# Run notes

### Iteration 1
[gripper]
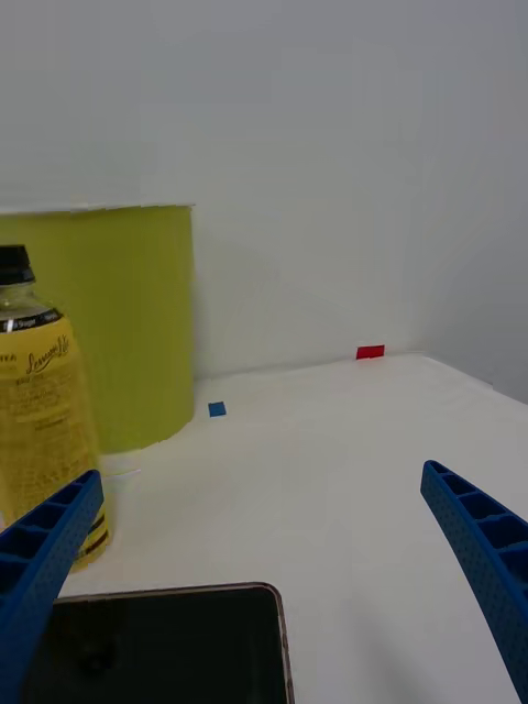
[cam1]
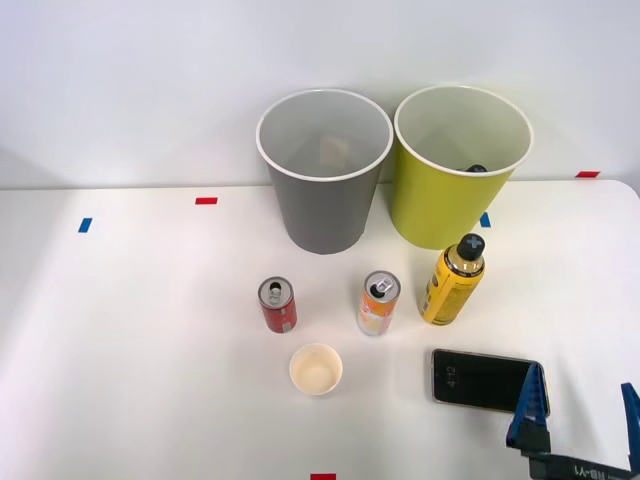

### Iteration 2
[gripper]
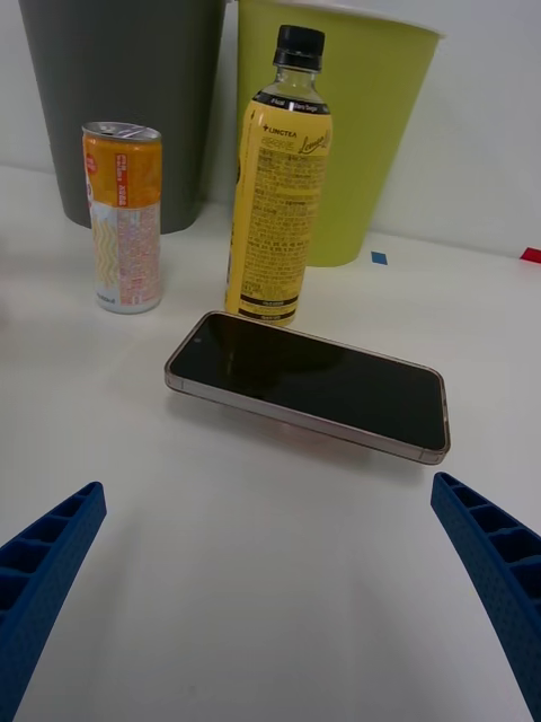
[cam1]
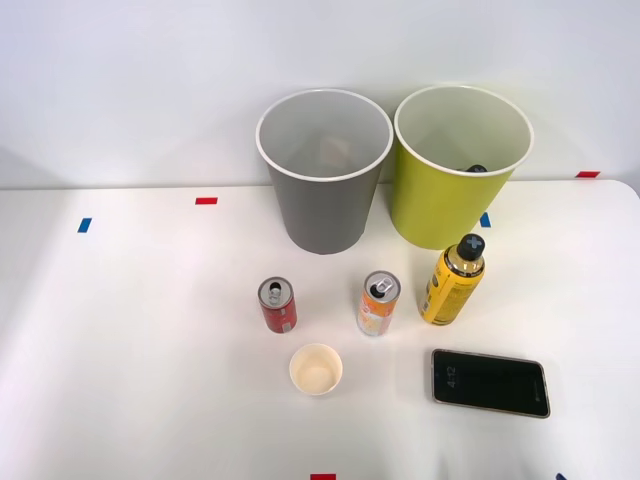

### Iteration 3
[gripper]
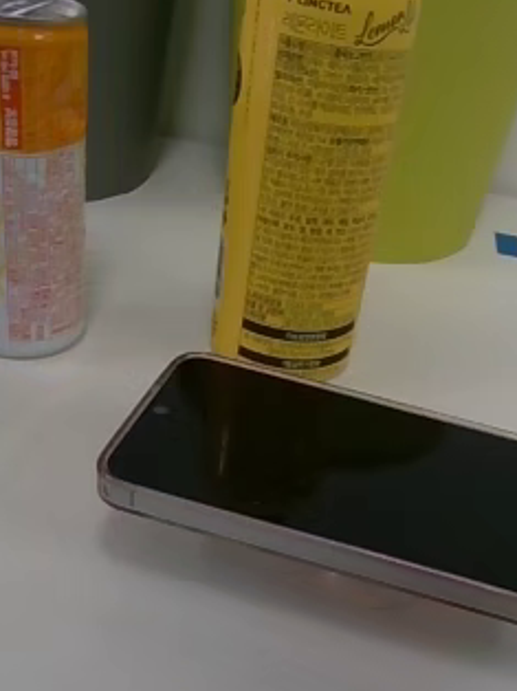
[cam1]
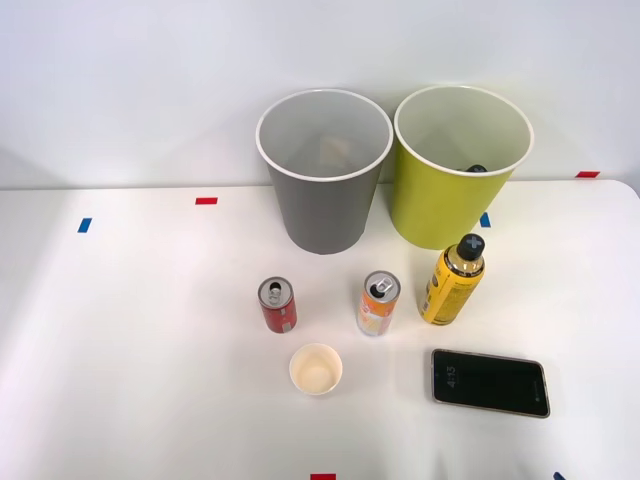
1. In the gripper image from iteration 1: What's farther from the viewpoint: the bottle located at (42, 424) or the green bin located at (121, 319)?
The green bin.
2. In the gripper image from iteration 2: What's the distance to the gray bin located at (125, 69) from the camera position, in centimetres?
39.3 centimeters.
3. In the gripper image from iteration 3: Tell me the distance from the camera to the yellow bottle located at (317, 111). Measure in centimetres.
31.3 centimeters.
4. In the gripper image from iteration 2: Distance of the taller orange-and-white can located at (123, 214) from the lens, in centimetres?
31.0 centimeters.
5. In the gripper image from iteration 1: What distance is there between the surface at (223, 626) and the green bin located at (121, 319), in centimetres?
26.8 centimeters.
